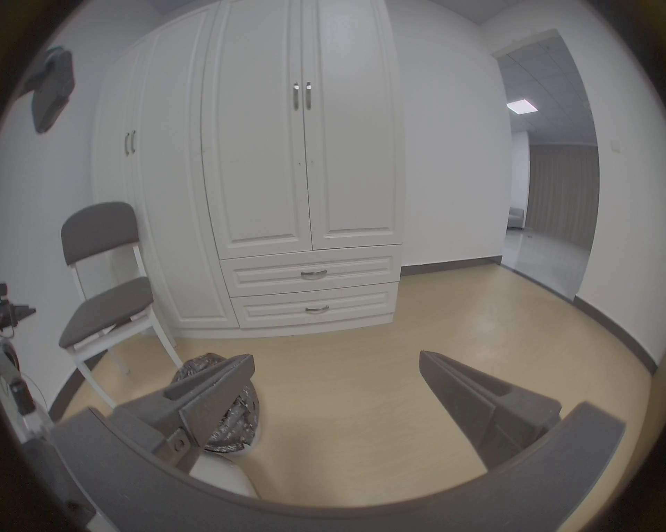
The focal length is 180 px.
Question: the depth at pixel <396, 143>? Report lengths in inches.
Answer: Close to 23.8 inches.

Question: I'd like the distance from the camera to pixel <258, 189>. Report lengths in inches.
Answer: It's roughly 24.0 inches from the lens.

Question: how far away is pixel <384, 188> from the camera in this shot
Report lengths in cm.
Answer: About 66.7 centimetres from the camera.

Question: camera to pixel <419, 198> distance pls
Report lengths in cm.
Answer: I'd estimate 120.4 centimetres.

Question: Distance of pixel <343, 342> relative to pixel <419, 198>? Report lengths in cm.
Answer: roughly 111.0 centimetres

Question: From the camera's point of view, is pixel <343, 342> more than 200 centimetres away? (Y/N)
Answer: N

